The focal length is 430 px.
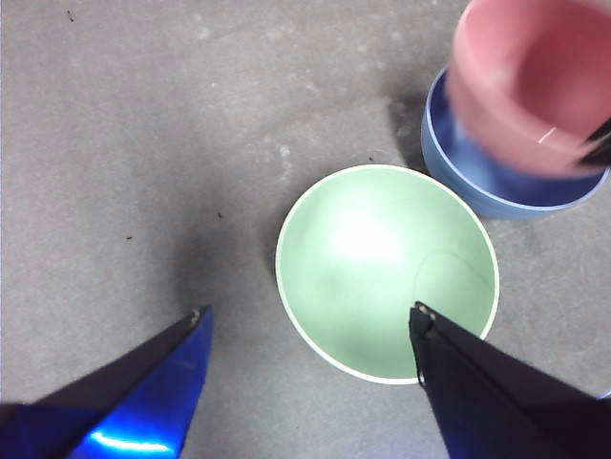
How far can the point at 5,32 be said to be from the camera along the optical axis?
0.427 meters

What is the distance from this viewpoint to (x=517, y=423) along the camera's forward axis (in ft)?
0.249

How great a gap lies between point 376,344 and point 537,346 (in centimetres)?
14.0

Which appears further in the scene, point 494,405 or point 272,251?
point 272,251

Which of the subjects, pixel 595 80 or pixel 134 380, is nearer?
pixel 134 380

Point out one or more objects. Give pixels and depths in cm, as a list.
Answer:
- green bowl [387, 273]: 35.6 cm
- red bowl [525, 81]: 37.2 cm

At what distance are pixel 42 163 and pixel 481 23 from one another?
0.376 m

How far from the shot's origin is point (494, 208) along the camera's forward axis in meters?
0.339

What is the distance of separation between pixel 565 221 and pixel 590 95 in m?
0.111

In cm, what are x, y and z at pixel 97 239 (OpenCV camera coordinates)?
(-17.6, 0.8, 35.7)

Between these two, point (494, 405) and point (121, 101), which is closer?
point (494, 405)

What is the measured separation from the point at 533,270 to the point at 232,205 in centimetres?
26.6

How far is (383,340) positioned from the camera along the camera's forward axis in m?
0.319

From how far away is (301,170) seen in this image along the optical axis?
396 mm

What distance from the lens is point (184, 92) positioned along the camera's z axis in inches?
16.44

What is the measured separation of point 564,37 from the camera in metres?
0.340

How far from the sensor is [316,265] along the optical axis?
0.342 m

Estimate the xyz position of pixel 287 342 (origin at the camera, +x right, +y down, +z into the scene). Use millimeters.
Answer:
(-19, 88, 339)
